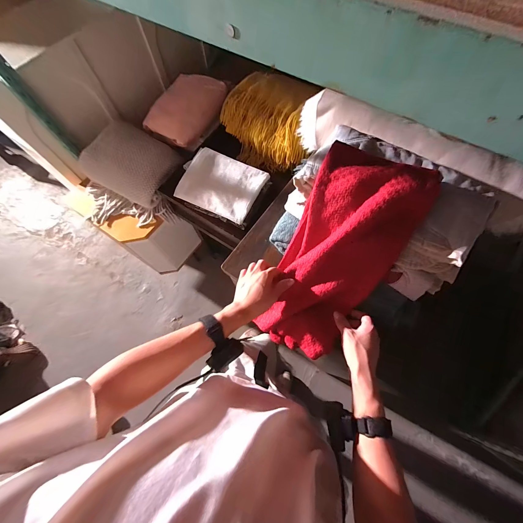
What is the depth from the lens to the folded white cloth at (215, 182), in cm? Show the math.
Opposite edges: (185, 168), (255, 199)
Actual size across the view: about 26.2 cm
Size in the image = sqrt((255 - 185)^2 + (199 - 168)^2) = 77 px
Focal length: about 240 px
Distance from the camera = focal length * actual size / size in the image = 240 * 26.2 / 77 = 81.7 cm
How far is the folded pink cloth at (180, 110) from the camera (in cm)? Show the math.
Opposite edges: (209, 76), (172, 142)
Actual size across the view: about 34.8 cm
Size in the image = sqrt((209 - 172)^2 + (142 - 76)^2) = 76 px
Distance from the camera = focal length * actual size / size in the image = 240 * 34.8 / 76 = 109.9 cm
